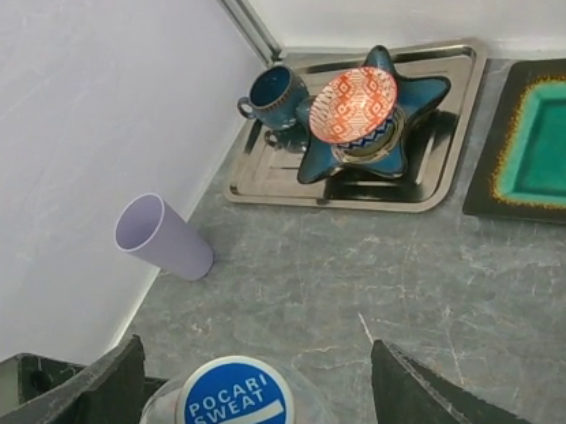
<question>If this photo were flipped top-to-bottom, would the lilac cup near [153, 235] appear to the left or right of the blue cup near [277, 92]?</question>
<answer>left</answer>
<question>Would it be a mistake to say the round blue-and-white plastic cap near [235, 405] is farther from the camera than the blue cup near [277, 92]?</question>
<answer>yes</answer>
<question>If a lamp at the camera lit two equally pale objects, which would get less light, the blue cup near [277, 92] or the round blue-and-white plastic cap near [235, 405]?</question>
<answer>the blue cup</answer>
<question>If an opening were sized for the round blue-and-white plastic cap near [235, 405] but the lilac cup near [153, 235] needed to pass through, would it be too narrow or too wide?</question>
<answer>too narrow</answer>
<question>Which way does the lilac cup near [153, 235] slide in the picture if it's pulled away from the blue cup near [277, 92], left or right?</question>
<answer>left</answer>
